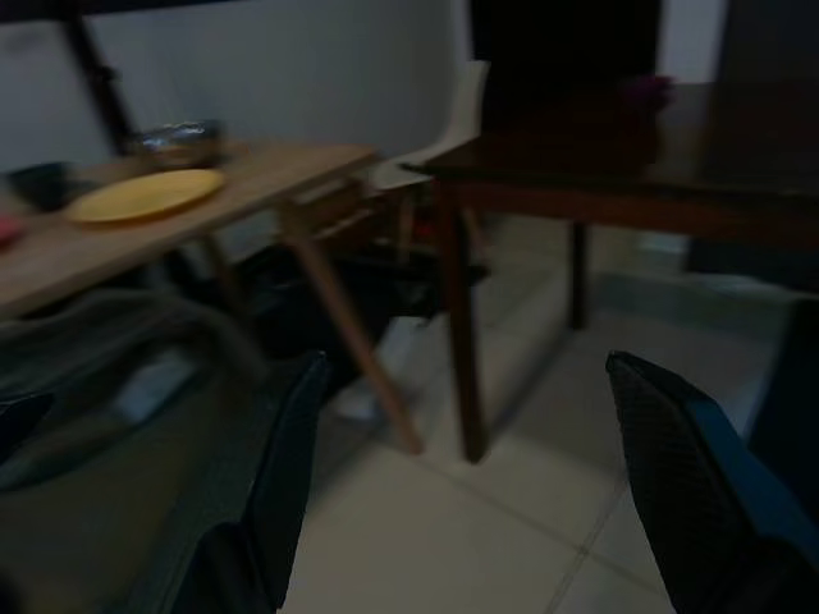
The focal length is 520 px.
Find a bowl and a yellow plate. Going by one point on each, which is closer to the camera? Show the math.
Bowl: pixel (192, 143), depth ≈ 85.0 cm
Yellow plate: pixel (158, 195), depth ≈ 76.0 cm
Comparison: 76.0 < 85.0
Closer to the camera: yellow plate
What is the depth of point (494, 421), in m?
1.134
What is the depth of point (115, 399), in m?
0.771
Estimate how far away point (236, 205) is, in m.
0.681
